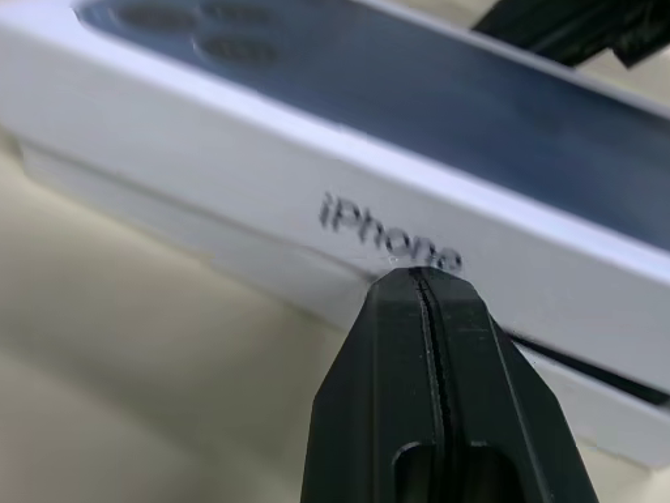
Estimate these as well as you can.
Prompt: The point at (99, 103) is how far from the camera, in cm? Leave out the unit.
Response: 9.9

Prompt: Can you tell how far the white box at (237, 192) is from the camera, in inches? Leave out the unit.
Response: 3.9

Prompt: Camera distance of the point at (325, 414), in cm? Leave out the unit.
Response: 6.3

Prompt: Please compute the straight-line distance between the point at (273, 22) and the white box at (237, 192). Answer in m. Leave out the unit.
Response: 0.050

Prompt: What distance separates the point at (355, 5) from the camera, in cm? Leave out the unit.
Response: 14.7

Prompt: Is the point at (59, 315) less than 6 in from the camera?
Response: Yes.

